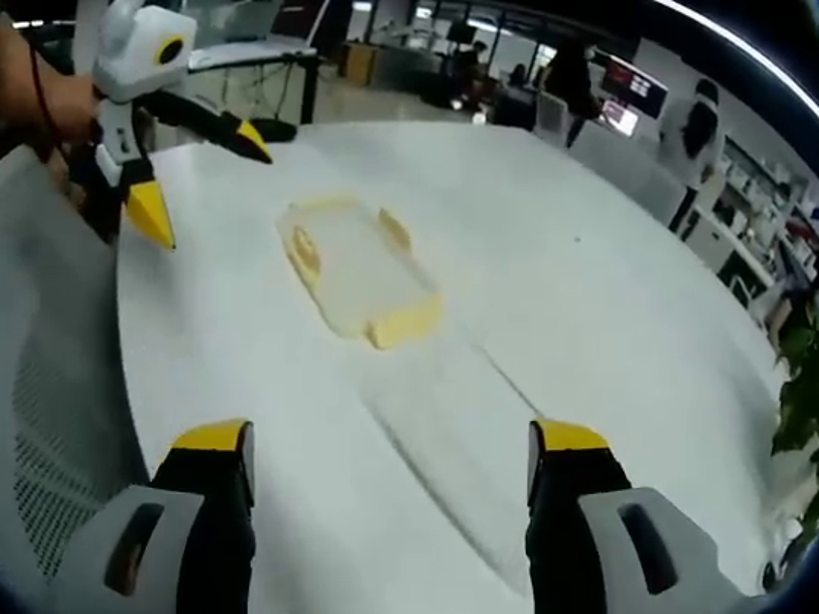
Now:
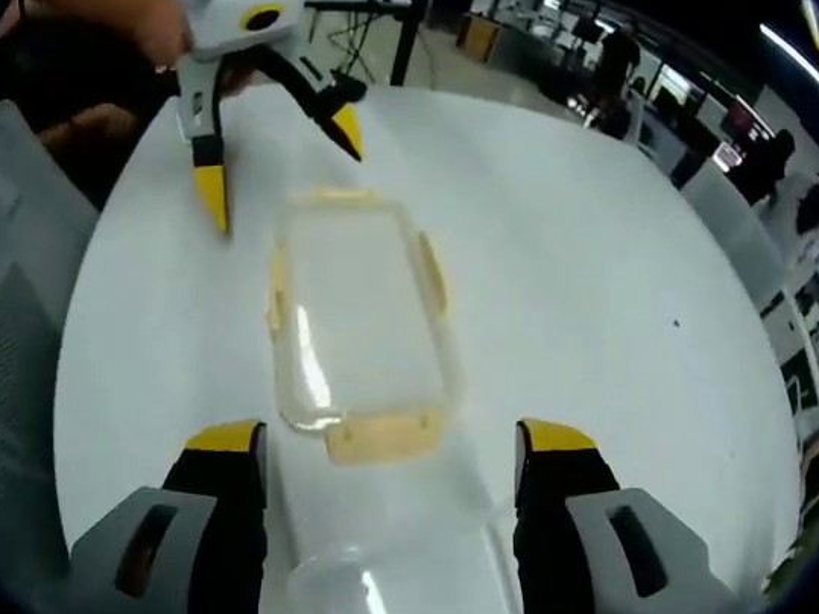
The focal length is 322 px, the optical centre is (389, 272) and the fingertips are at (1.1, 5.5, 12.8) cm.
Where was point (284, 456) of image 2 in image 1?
[342, 353]
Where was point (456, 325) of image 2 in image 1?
[420, 257]
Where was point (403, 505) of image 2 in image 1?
[430, 360]
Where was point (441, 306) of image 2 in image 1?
[407, 248]
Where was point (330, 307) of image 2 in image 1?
[337, 265]
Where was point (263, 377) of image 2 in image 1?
[310, 313]
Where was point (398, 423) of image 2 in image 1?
[408, 317]
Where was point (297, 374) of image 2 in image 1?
[333, 305]
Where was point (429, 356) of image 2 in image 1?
[410, 277]
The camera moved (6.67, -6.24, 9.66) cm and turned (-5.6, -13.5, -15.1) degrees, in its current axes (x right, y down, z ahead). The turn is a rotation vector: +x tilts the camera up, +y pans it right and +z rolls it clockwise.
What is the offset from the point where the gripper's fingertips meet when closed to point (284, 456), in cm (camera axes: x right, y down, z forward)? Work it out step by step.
Match in image 1: (342, 353)
Lens distortion: too large to triangulate
Estimated depth: about 14.3 cm
Right of the camera: about -5.5 cm
Down from the camera: about 9.7 cm
From the fingertips = (right, down, depth) - fingertips = (-5.5, 9.7, 14.3) - (1.1, 5.5, 12.8) = (-6.6, 4.2, 1.5) cm
Would the fingertips close on that exact spot? no
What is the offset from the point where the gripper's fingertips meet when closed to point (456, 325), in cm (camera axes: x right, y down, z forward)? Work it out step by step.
Match in image 1: (420, 257)
Lens distortion: small
Corrected for the turn = (420, 257) rotated by (5.6, 13.5, 15.1) degrees = (507, 243)
Shift in y = 243 - 325 = -82 px
Pixels from centre = 243 - 272 = -29 px
Depth = (focal length * move down - pixels from centre * move ahead) / shift = (322 * (-6.24) - (-29) * 9.66) / (-82) = (-2009.28 - (-280.14)) / (-82) = -1729.14 / (-82) = 21.1 cm
Right of the camera: about 4.5 cm
Down from the camera: about 3.6 cm
From the fingertips = (right, down, depth) - fingertips = (4.5, 3.6, 21.1) - (1.1, 5.5, 12.8) = (3.4, -1.9, 8.3) cm
Would the fingertips close on that exact spot? no
